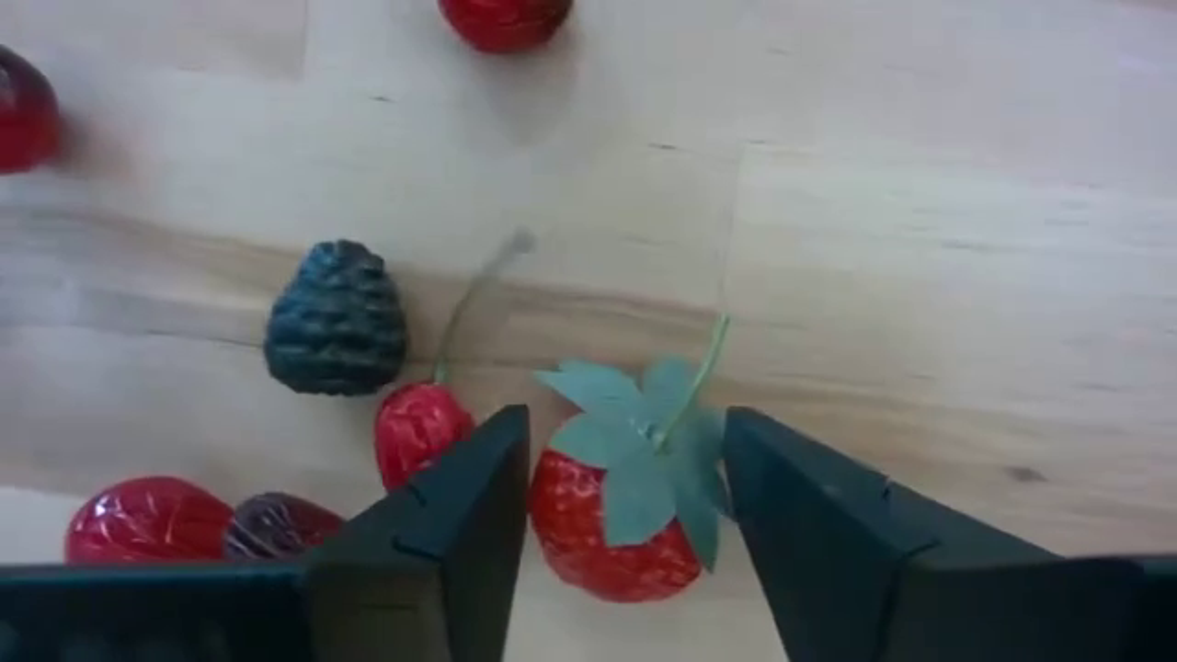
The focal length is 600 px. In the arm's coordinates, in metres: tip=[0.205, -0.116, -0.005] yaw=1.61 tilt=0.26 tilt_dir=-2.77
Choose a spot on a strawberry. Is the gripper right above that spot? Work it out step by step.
Strawberry: at (617, 506)
Spot straight below the gripper: (645, 433)
Gap right in the image ≈ -0.005 m
Gap up in the image ≈ -0.012 m
Image right, in the arm's axes = (cos(yaw), sin(yaw)) = (cos(1.61), sin(1.61)) = (-0.039, 0.999)
Image up, in the arm's axes = (-sin(yaw), cos(yaw)) = (-0.999, -0.039)
Move = gap right * image right + gap up * image up = -0.005 * (-0.039, 0.999) + (-0.012) * (-0.999, -0.039) = (0.012, -0.005) m
Goal = tip + move = (0.205, -0.116) + (0.012, -0.005) = (0.217, -0.121) m
Distance to move = sqrt(0.012^2 + (-0.005)^2) = 0.013 m
Lined up (within 0.02 m)? 0.013 < 0.02, so yes
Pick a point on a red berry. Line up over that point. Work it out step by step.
Red berry: at (422, 433)
Spot straight below the gripper: (645, 433)
Gap right in the image ≈ -0.039 m
Gap up in the image ≈ 0.002 m
Image right, in the arm's axes = (cos(yaw), sin(yaw)) = (cos(1.61), sin(1.61)) = (-0.039, 0.999)
Image up, in the arm's axes = (-sin(yaw), cos(yaw)) = (-0.999, -0.039)
Move = gap right * image right + gap up * image up = -0.039 * (-0.039, 0.999) + 0.002 * (-0.999, -0.039) = (0.000, -0.039) m
Goal = tip + move = (0.205, -0.116) + (0.000, -0.039) = (0.205, -0.155) m
Distance to move = sqrt(0.000^2 + (-0.039)^2) = 0.039 m
Lined up before the move (within 0.02 m)? 0.039 >= 0.02, so no
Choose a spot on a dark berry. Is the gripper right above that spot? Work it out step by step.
Dark berry: at (339, 317)
Spot straight below the gripper: (645, 433)
Gap right in the image ≈ -0.052 m
Gap up in the image ≈ 0.021 m
Image right, in the arm's axes = (cos(yaw), sin(yaw)) = (cos(1.61), sin(1.61)) = (-0.039, 0.999)
Image up, in the arm's axes = (-sin(yaw), cos(yaw)) = (-0.999, -0.039)
Move = gap right * image right + gap up * image up = -0.052 * (-0.039, 0.999) + 0.021 * (-0.999, -0.039) = (-0.019, -0.053) m
Goal = tip + move = (0.205, -0.116) + (-0.019, -0.053) = (0.186, -0.169) m
Distance to move = sqrt((-0.019)^2 + (-0.053)^2) = 0.056 m
Lined up (within 0.02 m)? 0.056 >= 0.02, so no
